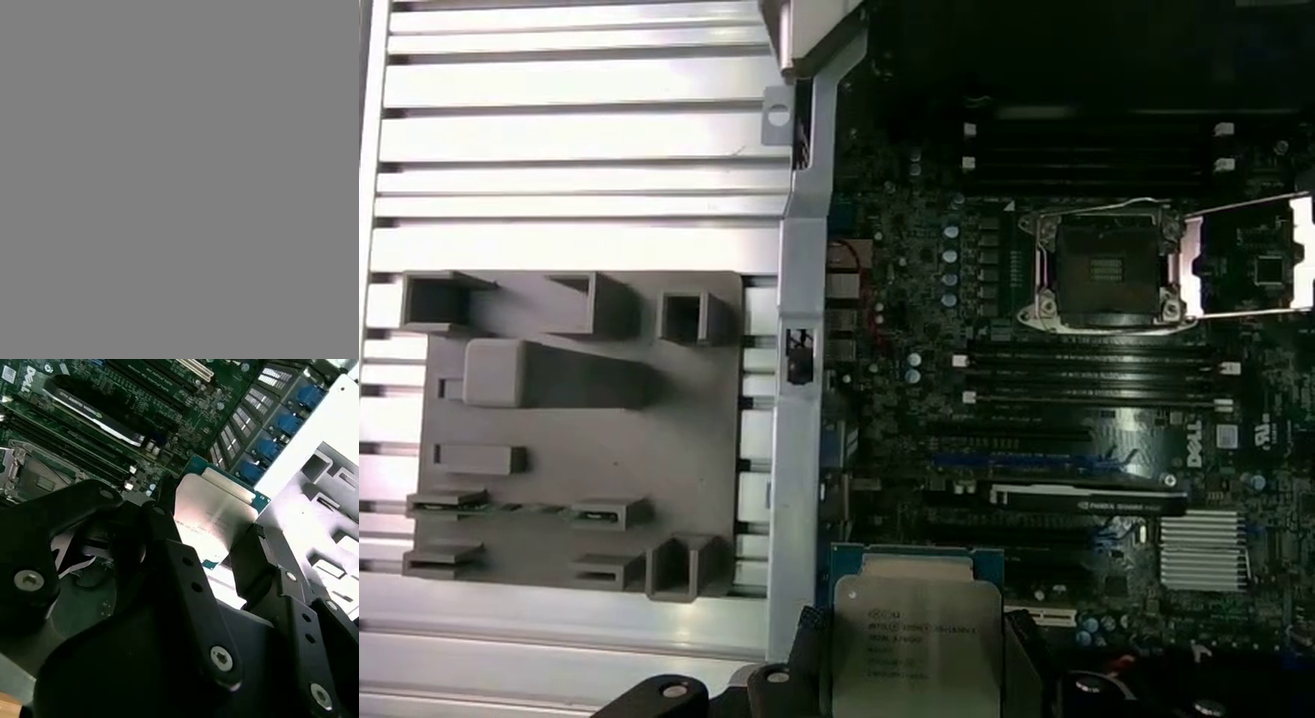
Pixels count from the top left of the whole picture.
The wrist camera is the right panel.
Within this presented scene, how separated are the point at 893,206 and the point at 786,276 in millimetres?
171

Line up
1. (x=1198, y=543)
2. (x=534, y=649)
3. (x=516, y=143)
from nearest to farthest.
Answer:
(x=1198, y=543) → (x=534, y=649) → (x=516, y=143)

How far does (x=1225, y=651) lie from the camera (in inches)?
12.87

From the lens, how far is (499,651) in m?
0.383

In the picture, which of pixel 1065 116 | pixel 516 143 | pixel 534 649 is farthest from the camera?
pixel 516 143

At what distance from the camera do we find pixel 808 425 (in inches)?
8.14

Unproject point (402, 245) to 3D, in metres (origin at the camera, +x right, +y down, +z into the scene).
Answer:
(-0.306, -0.084, 0.413)

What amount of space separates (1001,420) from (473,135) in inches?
16.13

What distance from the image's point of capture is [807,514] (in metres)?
0.204

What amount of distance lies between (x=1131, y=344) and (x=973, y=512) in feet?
0.441

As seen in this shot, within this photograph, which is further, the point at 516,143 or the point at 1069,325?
the point at 516,143

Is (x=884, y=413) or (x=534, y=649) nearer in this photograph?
(x=884, y=413)

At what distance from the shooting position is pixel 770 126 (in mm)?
232

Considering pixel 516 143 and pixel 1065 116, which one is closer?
pixel 1065 116

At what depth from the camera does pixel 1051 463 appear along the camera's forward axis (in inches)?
13.43

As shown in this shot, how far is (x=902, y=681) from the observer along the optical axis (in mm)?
137

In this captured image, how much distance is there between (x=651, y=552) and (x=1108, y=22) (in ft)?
1.154

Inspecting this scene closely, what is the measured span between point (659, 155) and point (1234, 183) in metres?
0.361

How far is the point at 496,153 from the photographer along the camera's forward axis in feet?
1.347

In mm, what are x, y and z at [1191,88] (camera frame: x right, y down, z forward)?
(194, -151, 319)

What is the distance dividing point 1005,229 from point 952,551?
253mm

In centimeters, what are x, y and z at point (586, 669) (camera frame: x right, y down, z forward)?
(-16.1, 19.5, 37.6)

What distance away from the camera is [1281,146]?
343 millimetres
